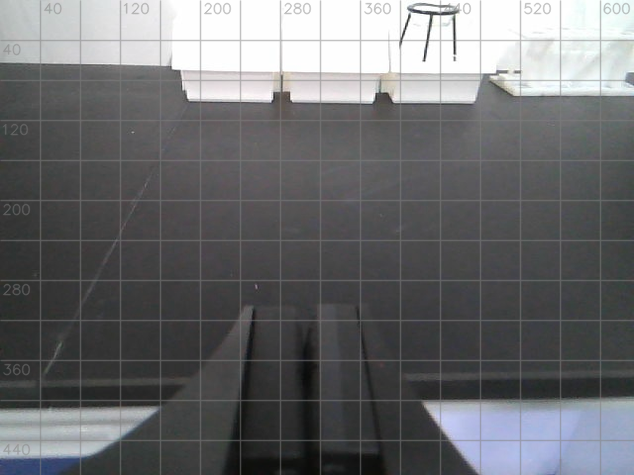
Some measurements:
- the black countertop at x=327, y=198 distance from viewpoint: 489 millimeters
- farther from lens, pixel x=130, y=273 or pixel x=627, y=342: pixel x=130, y=273
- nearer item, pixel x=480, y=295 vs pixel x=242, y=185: pixel x=480, y=295
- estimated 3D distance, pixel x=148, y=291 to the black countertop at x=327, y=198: 202 millimeters
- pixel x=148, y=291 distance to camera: 361 millimeters
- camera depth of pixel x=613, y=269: 394 millimeters
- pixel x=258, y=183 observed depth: 513 millimeters
